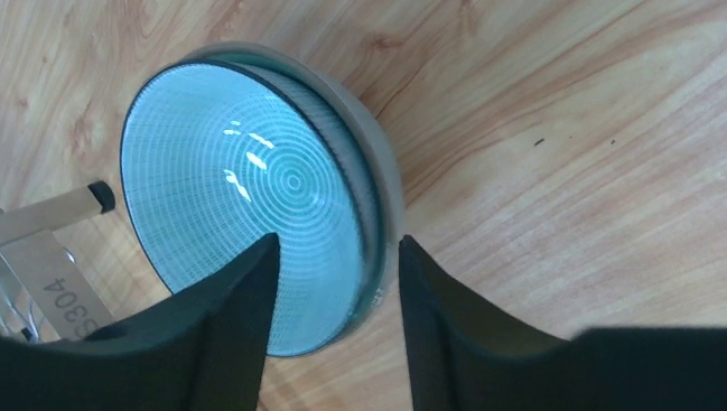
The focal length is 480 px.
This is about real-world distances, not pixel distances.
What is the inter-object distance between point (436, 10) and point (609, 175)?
0.090 metres

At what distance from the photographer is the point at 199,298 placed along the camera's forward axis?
9.3 centimetres

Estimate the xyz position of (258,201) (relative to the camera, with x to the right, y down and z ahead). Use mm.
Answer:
(-43, -2, 197)

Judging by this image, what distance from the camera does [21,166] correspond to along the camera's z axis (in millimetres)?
391

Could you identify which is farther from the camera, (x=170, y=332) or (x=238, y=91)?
(x=238, y=91)

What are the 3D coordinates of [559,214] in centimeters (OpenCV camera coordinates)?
(7.6, 0.3, 18.9)

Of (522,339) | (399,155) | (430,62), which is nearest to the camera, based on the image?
(522,339)

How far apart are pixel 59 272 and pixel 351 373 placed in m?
0.187

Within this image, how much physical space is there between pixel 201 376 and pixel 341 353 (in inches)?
8.44

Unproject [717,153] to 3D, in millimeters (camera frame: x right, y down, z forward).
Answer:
(115, -17, 156)

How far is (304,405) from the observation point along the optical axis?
12.27 inches

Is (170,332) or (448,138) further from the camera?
(448,138)

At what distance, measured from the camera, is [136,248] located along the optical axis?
34.7 centimetres

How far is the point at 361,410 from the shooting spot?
285 mm

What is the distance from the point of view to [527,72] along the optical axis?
17.6cm

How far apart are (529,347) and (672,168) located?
0.440ft

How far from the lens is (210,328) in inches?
3.08

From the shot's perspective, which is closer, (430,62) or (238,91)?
(238,91)

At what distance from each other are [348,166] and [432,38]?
0.260 feet

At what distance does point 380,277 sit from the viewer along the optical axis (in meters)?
0.157

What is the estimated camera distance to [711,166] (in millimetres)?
158

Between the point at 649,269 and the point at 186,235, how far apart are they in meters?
0.180

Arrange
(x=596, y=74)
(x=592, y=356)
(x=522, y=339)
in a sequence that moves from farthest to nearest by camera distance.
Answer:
1. (x=596, y=74)
2. (x=522, y=339)
3. (x=592, y=356)
